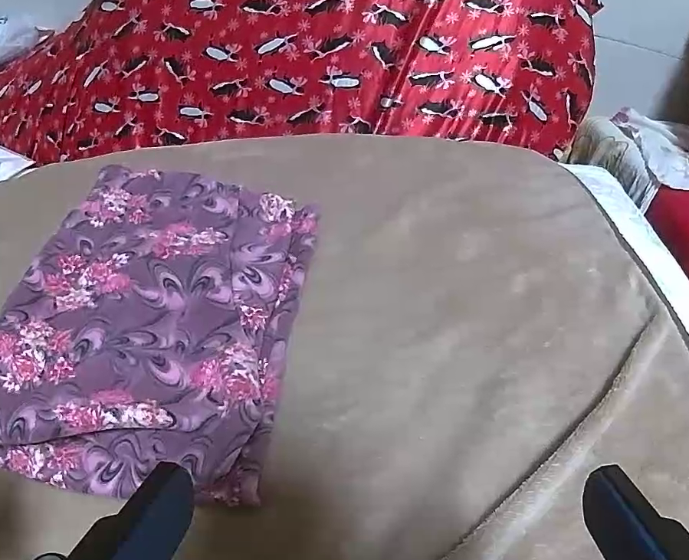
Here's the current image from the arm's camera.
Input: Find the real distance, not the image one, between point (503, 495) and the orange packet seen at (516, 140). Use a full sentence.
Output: I can't answer that: there isn't an orange packet in the photo.
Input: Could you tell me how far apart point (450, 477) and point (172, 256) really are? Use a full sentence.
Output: The actual distance between point (450, 477) and point (172, 256) is close to 9.3 inches.
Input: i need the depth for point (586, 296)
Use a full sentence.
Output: Point (586, 296) sits 12.9 inches from the camera.
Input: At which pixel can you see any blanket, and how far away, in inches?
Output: (452, 304), 13.0 inches
